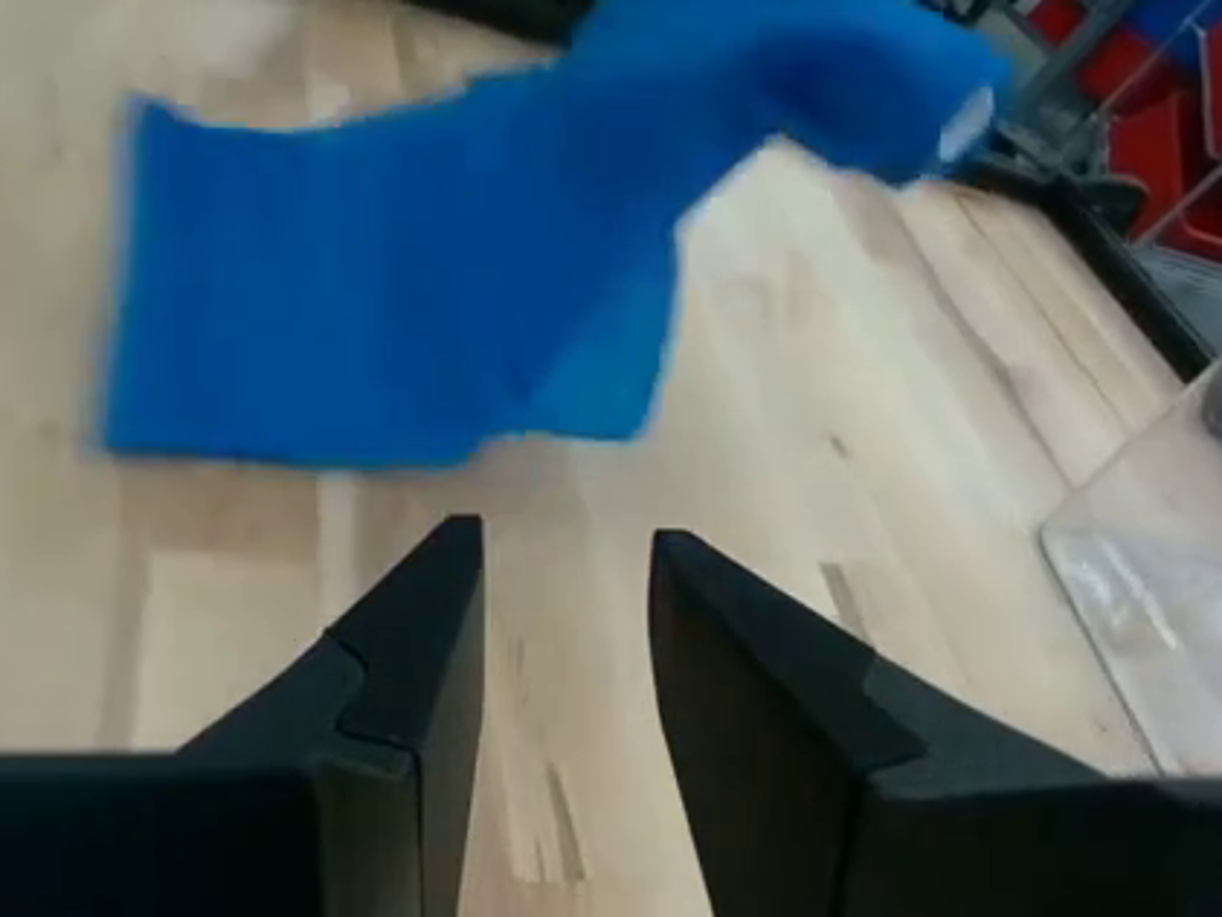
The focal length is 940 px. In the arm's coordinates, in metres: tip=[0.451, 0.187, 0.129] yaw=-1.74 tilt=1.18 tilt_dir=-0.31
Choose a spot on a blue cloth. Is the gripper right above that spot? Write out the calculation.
Blue cloth: pixel (399, 280)
Spot straight below the gripper: below the picture
Offset right in the picture ≈ -0.007 m
Offset up in the picture ≈ 0.168 m
Picture right, in the arm's axes = (cos(yaw), sin(yaw)) = (cos(-1.74), sin(-1.74)) = (-0.168, -0.986)
Picture up, in the arm's axes = (-sin(yaw), cos(yaw)) = (0.986, -0.168)
Move = offset right * picture right + offset up * picture up = -0.007 * (-0.168, -0.986) + 0.168 * (0.986, -0.168) = (0.167, -0.021) m
New position = tip + move = (0.451, 0.187) + (0.167, -0.021) = (0.618, 0.166) m
Length of the move = sqrt(0.167^2 + (-0.021)^2) = 0.168 m
Lined up (within 0.02 m)? 0.168 >= 0.02, so no
